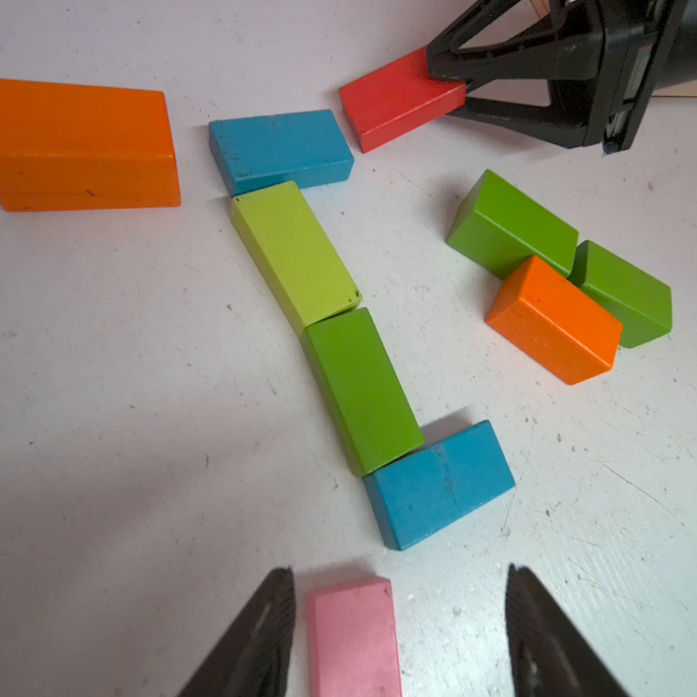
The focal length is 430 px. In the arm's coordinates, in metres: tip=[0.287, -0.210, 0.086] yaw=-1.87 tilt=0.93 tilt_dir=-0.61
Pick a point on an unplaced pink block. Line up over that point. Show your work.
Unplaced pink block: pixel (356, 657)
Spot straight below the gripper: (321, 572)
Gap right in the image ≈ 0.009 m
Gap up in the image ≈ -0.023 m
Image right, in the arm's axes = (cos(yaw), sin(yaw)) = (cos(-1.87), sin(-1.87)) = (-0.295, -0.956)
Image up, in the arm's axes = (-sin(yaw), cos(yaw)) = (0.956, -0.295)
Move = gap right * image right + gap up * image up = 0.009 * (-0.295, -0.956) + (-0.023) * (0.956, -0.295) = (-0.025, -0.002) m
New position = tip + move = (0.287, -0.210) + (-0.025, -0.002) = (0.262, -0.212) m
Distance to move = sqrt((-0.025)^2 + (-0.002)^2) = 0.025 m
Lined up to begin with (within 0.02 m)? 0.025 >= 0.02, so no
